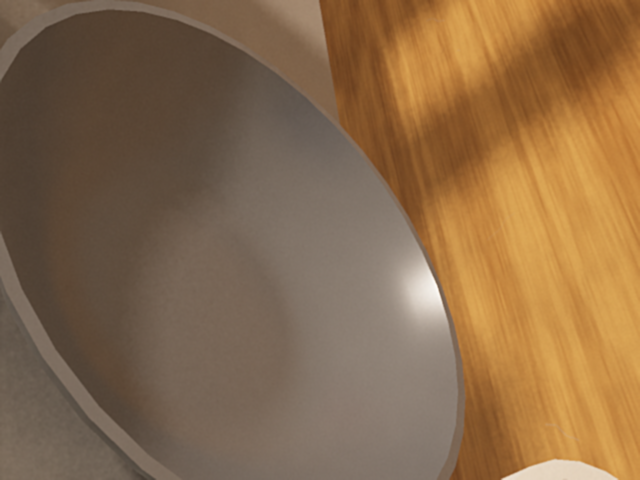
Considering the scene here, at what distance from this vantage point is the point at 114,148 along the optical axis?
0.699ft

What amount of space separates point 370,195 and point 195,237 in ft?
0.194

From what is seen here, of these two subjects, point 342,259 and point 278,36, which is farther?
point 278,36

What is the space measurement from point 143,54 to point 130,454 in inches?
4.56

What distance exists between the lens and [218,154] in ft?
0.784

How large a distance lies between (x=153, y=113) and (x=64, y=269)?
0.058 meters

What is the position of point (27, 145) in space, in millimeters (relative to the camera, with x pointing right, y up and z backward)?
(-64, 21, -180)

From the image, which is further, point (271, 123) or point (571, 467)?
point (271, 123)

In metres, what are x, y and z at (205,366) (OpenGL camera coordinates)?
(-0.028, -0.030, -0.199)

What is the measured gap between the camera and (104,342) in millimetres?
182

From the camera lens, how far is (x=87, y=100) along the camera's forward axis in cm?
20.3

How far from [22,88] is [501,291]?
0.381 meters

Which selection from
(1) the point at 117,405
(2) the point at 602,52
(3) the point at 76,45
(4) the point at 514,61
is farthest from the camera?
(4) the point at 514,61

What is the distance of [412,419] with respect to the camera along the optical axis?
216 millimetres

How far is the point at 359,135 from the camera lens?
2.229 ft

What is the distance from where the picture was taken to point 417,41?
2.195ft

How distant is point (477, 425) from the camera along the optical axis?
1.590 feet
